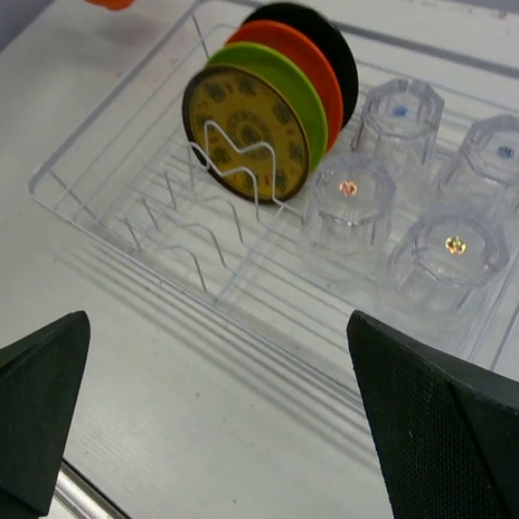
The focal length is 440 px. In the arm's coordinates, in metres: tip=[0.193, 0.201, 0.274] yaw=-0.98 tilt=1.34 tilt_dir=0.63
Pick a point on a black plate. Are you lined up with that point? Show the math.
Black plate: at (305, 20)
Where the gripper would land, going straight down: (279, 412)
Gap right in the picture ≈ 0.056 m
Gap up in the picture ≈ 0.319 m
Picture right, in the arm's axes = (cos(yaw), sin(yaw)) = (cos(-0.98), sin(-0.98)) = (0.557, -0.830)
Picture up, in the arm's axes = (-sin(yaw), cos(yaw)) = (0.830, 0.557)
Move = gap right × picture right + gap up × picture up = 0.056 × (0.557, -0.830) + 0.319 × (0.830, 0.557) = (0.296, 0.131) m
New position = tip + move = (0.193, 0.201) + (0.296, 0.131) = (0.489, 0.332) m
Length of the move = √(0.296² + 0.131²) = 0.324 m
Lined up (within 0.02 m)? 0.324 ≥ 0.02, so no
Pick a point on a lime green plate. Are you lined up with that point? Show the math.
Lime green plate: at (258, 59)
Where the gripper would land, going straight down: (279, 412)
Gap right in the picture ≈ 0.012 m (as if seen from straight overhead; perspective puts the point's pixel left of the landing spot)
Gap up in the picture ≈ 0.278 m
Picture right, in the arm's axes = (cos(yaw), sin(yaw)) = (cos(-0.98), sin(-0.98)) = (0.557, -0.830)
Picture up, in the arm's axes = (-sin(yaw), cos(yaw)) = (0.830, 0.557)
Move = gap right × picture right + gap up × picture up = 0.012 × (0.557, -0.830) + 0.278 × (0.830, 0.557) = (0.237, 0.145) m
New position = tip + move = (0.193, 0.201) + (0.237, 0.145) = (0.430, 0.346) m
Length of the move = √(0.237² + 0.145²) = 0.278 m
Lined up (within 0.02 m)? 0.278 ≥ 0.02, so no
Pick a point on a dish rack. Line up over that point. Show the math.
Dish rack: at (132, 186)
Where the gripper would land, going straight down: (279, 412)
Gap right in the picture ≈ -0.158 m
Gap up in the picture ≈ 0.263 m
Picture right, in the arm's axes = (cos(yaw), sin(yaw)) = (cos(-0.98), sin(-0.98)) = (0.557, -0.830)
Picture up, in the arm's axes = (-sin(yaw), cos(yaw)) = (0.830, 0.557)
Move = gap right × picture right + gap up × picture up = -0.158 × (0.557, -0.830) + 0.263 × (0.830, 0.557) = (0.130, 0.278) m
New position = tip + move = (0.193, 0.201) + (0.130, 0.278) = (0.323, 0.479) m
Length of the move = √(0.130² + 0.278²) = 0.307 m
Lined up already (within 0.02 m)? 0.307 ≥ 0.02, so no
